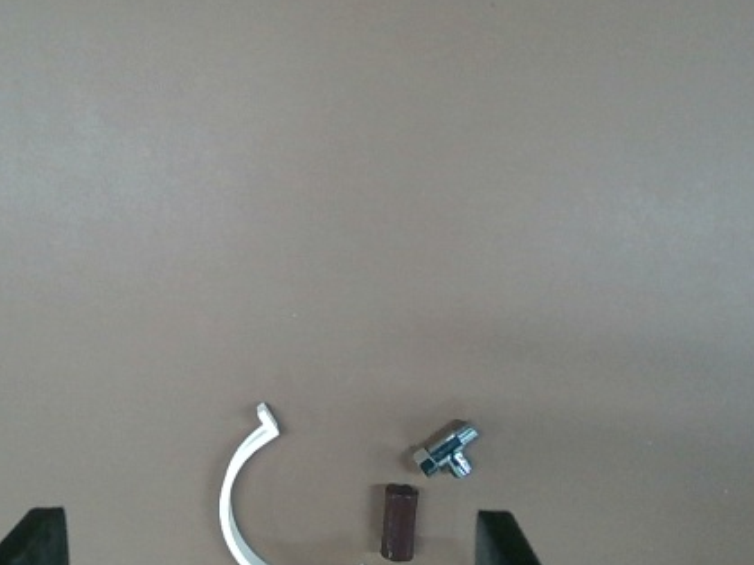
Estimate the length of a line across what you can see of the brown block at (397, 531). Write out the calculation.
Actual size ~ 6.8 cm
Edges: (395, 562), (402, 485)
Size in the image = sqrt((402 - 395)**2 + (562 - 485)**2) = 77 px
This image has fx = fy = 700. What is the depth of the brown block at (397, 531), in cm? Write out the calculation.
Depth = focal length * actual size / size in the image = 700 * 6.8 / 77 = 61.8 cm
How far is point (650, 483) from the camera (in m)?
0.635
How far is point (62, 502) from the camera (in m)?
0.626
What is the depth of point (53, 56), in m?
0.600
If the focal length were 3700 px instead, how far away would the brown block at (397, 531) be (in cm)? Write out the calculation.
Depth = focal length * actual size / size in the image = 3700 * 6.8 / 77 = 326.8 cm
